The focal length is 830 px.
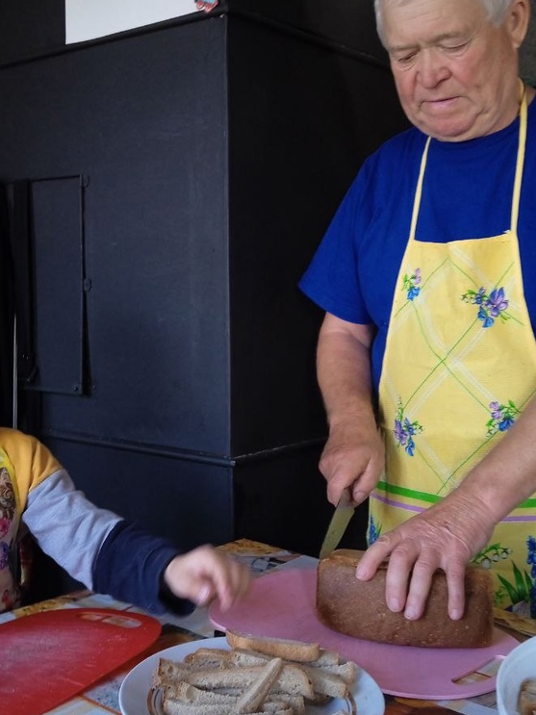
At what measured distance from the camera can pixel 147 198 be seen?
5.93 ft

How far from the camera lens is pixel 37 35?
198 cm

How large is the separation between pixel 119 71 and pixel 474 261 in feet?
3.31

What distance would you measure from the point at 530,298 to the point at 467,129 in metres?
0.27

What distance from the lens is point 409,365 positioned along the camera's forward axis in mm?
1283

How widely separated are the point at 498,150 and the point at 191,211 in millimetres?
702

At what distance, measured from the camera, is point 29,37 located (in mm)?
1992

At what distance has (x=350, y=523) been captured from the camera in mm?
2101

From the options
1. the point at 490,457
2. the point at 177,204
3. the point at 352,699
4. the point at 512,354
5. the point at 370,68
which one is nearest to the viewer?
the point at 352,699

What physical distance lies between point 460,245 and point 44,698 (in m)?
0.84

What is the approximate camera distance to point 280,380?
1848mm

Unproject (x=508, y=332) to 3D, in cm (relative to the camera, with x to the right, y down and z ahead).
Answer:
(34, -4, 120)

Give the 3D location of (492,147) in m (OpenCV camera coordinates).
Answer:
(0.33, -0.31, 1.25)

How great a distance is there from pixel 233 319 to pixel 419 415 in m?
0.56

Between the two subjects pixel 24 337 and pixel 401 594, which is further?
pixel 24 337

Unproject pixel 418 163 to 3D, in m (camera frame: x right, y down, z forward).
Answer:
(0.24, -0.31, 1.33)

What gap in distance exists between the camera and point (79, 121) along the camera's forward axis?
6.28ft

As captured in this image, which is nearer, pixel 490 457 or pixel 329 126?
pixel 490 457

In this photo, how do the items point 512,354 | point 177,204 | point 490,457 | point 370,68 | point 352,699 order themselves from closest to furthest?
point 352,699, point 490,457, point 512,354, point 177,204, point 370,68

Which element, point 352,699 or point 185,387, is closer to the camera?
point 352,699

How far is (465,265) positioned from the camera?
123cm

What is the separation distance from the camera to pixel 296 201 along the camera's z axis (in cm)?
186

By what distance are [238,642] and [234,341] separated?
942 mm
